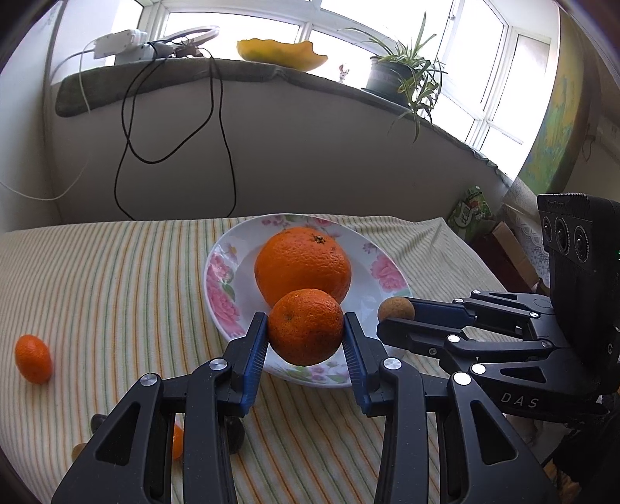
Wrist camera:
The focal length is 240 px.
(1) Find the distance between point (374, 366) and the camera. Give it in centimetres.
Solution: 7.7 cm
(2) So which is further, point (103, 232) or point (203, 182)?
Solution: point (203, 182)
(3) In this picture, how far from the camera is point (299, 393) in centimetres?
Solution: 14.7 cm
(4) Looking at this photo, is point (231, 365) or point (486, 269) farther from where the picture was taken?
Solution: point (486, 269)
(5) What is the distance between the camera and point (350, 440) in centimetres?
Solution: 12.4 cm
